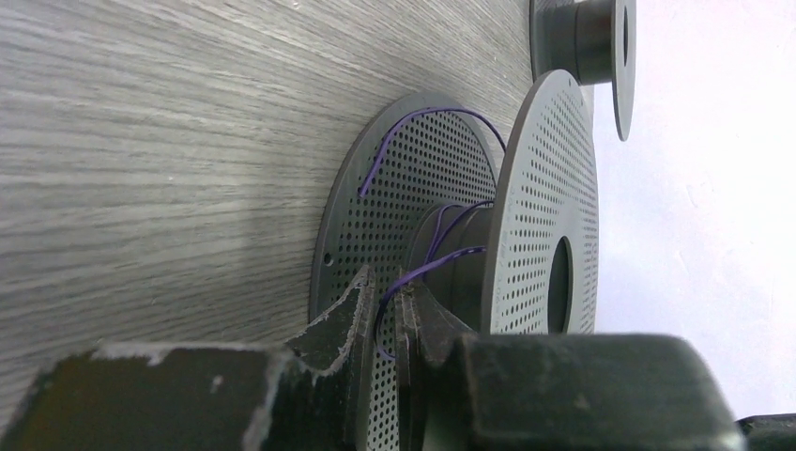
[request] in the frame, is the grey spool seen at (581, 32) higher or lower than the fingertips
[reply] Higher.
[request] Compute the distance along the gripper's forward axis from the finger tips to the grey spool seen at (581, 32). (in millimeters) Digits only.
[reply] 294
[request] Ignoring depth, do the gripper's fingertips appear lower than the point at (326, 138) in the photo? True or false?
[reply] True.
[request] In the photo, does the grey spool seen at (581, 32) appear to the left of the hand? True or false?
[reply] False.
